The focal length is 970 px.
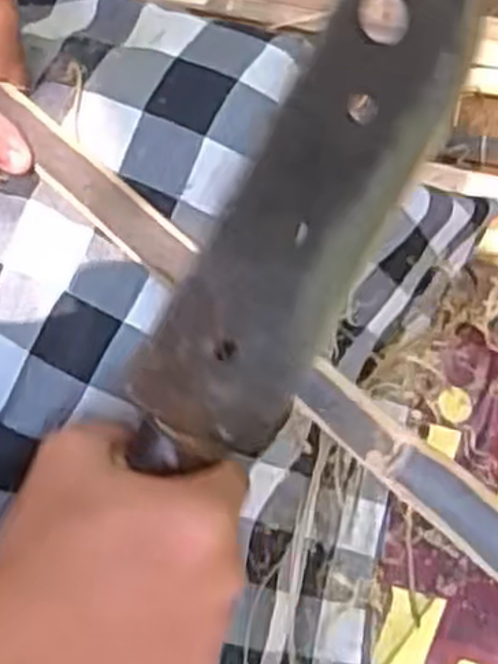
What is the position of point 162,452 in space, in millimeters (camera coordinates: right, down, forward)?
(-32, 44, 366)

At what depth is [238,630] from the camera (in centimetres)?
48.7

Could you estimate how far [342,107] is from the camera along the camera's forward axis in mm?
352

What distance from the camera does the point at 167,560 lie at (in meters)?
0.343

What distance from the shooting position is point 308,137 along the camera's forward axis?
35.1 cm

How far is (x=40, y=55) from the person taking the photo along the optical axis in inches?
17.07

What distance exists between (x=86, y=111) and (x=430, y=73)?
145mm

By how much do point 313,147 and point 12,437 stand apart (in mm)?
168

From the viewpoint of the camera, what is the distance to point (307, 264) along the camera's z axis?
370 millimetres

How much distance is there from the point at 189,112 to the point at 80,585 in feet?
0.621

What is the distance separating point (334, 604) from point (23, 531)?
26.0 cm

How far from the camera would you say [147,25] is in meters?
0.417

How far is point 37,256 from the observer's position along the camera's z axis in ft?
1.320

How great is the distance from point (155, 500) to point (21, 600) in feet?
0.179

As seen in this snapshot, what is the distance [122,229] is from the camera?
0.401 meters

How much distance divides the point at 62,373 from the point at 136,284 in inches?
1.85

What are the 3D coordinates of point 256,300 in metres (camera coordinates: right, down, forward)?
(0.003, -0.013, 0.368)

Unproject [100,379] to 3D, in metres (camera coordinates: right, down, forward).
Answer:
(-0.060, 0.019, 0.395)
